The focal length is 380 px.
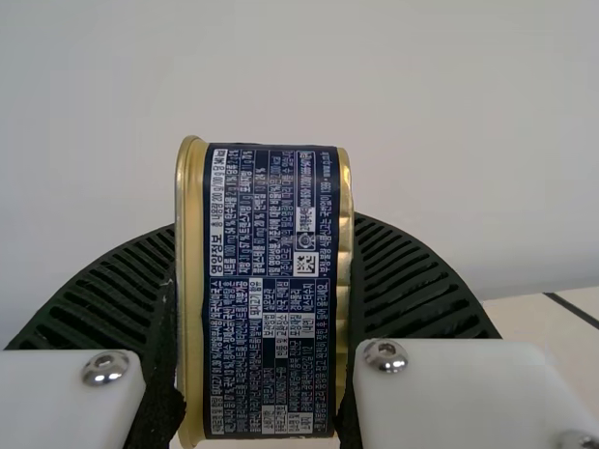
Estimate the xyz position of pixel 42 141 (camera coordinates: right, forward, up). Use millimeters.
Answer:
(-242, 350, 78)

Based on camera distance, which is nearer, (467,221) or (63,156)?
(63,156)

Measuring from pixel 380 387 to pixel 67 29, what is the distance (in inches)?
14.85

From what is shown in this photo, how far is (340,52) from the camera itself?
0.37 metres

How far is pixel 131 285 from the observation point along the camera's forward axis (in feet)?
0.31

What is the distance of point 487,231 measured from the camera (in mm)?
490

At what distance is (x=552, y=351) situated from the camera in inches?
15.78

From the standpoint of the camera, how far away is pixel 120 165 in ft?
1.22

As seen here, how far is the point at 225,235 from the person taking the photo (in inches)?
3.84

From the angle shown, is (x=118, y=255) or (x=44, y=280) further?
(x=44, y=280)

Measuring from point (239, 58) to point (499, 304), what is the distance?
1.385 ft

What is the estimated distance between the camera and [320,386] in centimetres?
10.3

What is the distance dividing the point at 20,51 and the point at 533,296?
24.56 inches

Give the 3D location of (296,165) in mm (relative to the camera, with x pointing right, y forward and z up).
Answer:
(-1, 99, 16)

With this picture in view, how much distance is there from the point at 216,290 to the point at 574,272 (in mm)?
628

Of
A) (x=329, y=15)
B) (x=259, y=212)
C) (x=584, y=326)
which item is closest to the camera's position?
(x=259, y=212)

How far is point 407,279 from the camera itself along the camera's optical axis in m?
0.10

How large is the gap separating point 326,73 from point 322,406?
1.094 feet

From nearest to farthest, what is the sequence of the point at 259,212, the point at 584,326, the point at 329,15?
the point at 259,212, the point at 329,15, the point at 584,326

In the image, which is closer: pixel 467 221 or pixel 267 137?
pixel 267 137

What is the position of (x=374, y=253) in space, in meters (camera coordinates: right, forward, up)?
(0.021, 0.107, -0.008)

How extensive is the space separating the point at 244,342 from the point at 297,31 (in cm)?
32.9

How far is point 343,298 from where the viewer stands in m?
0.10
